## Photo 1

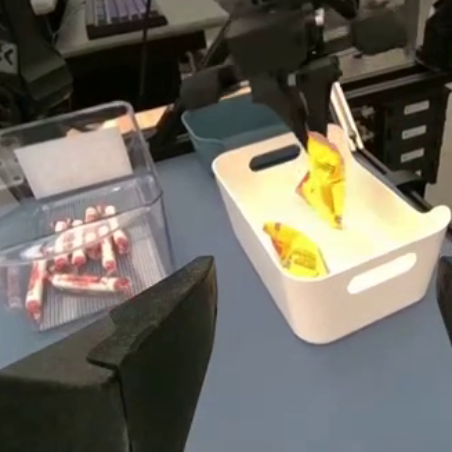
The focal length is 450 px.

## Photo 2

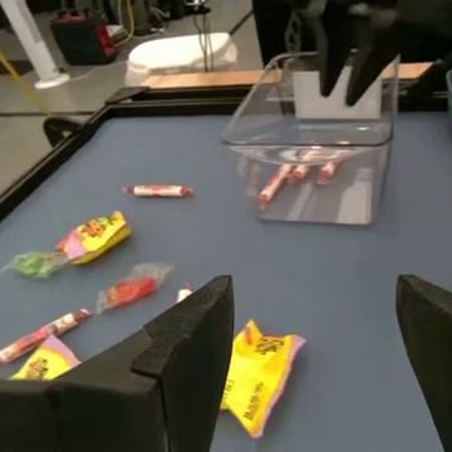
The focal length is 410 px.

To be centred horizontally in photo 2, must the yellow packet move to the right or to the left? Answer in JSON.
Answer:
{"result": "right"}
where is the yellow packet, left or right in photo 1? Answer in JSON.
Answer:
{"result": "right"}
